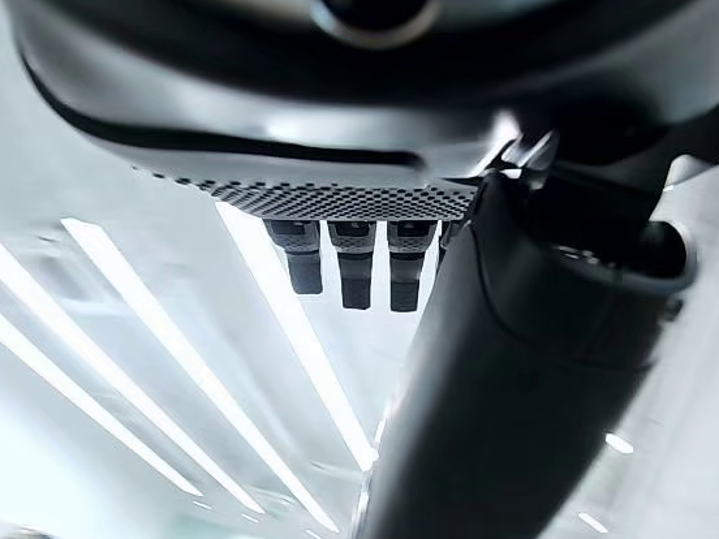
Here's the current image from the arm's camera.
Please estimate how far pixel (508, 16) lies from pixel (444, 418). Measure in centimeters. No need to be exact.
6 cm
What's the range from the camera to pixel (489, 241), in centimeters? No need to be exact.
6 cm
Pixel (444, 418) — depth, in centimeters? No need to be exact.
7 cm
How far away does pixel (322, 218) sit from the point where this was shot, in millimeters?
110 mm
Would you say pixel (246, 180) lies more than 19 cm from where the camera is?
nope
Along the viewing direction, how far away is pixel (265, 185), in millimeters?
79 mm
